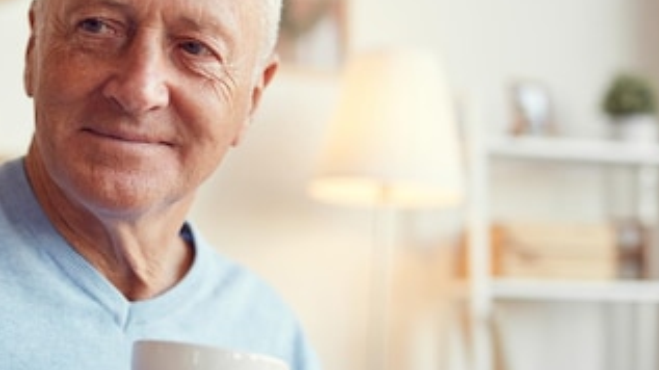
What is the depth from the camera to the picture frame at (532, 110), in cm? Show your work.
Opposite edges: (532, 79), (532, 135)
True size parallel to the image plane ≈ 17.1 cm
Size in pixels = 135 − 79 = 56 px
Focal length ≈ 1120 px
Distance from the camera = focal length × true size ÷ size in pixels = 1120 × 17.1 ÷ 56 = 342.0 cm
